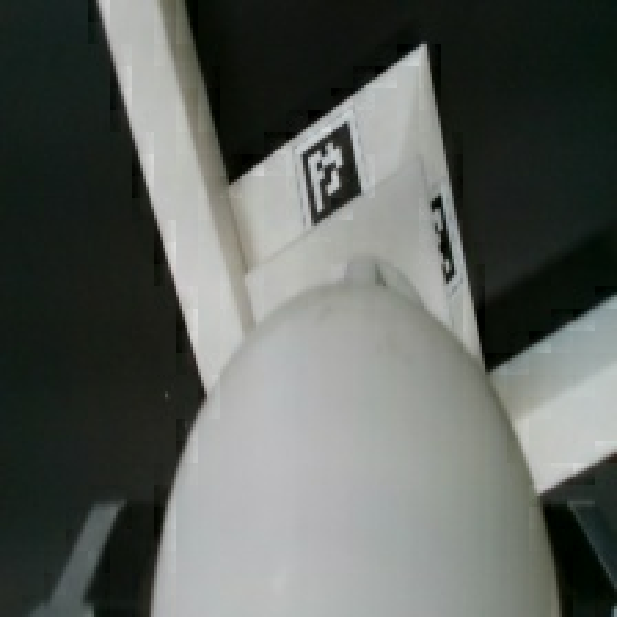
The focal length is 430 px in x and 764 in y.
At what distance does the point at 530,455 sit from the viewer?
0.557 feet

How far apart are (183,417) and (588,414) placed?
0.569 ft

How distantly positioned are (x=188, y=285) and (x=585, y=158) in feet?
0.538

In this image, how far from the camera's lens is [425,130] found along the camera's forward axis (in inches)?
6.80

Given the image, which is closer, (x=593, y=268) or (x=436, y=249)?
(x=436, y=249)

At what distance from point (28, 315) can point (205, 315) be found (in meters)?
0.103

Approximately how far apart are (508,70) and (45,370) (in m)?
0.224

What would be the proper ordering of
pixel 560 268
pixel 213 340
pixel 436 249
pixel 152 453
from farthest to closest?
pixel 152 453 > pixel 560 268 > pixel 213 340 > pixel 436 249

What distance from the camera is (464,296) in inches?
7.20

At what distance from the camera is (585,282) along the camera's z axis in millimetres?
189

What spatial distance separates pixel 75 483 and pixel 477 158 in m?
0.210

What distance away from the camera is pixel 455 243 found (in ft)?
0.593

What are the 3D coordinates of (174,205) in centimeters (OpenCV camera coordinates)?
(-5.2, -2.1, 16.4)

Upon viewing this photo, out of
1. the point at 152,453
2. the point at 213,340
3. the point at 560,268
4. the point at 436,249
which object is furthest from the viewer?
the point at 152,453

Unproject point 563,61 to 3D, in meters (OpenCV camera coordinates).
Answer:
(0.101, -0.055, 0.176)

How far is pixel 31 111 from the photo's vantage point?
7.63 inches

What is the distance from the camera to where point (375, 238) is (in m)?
0.130

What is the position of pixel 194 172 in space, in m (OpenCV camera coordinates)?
(-0.044, -0.028, 0.163)

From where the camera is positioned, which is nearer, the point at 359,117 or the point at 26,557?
the point at 359,117

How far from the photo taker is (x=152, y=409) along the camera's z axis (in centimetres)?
21.1

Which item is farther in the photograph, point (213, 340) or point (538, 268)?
point (538, 268)

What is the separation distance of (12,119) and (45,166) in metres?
0.018

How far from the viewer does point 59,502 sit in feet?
0.730
